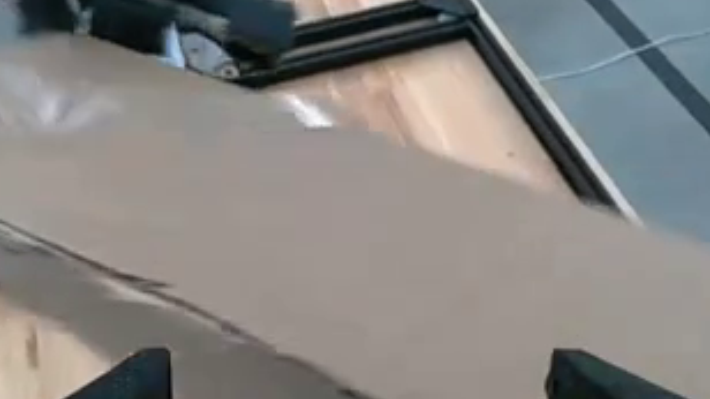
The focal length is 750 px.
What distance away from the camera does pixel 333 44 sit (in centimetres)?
91.2

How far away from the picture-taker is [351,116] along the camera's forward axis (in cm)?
84.4

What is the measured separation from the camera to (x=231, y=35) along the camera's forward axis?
33.0 cm

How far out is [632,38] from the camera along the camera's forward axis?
235.9cm

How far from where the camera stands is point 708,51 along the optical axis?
2299 millimetres

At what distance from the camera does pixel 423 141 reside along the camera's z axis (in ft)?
2.688

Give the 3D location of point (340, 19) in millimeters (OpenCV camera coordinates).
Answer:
(-22, -219, 941)

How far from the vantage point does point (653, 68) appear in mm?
2268

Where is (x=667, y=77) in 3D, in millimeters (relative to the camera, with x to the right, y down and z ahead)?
(881, -343, 2241)

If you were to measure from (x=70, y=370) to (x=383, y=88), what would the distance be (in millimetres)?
462

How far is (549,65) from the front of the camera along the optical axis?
2.273m

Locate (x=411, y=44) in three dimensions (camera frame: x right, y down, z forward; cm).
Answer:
(6.4, -18.2, 91.4)

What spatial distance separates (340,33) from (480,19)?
0.550 ft

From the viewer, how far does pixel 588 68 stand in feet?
7.418
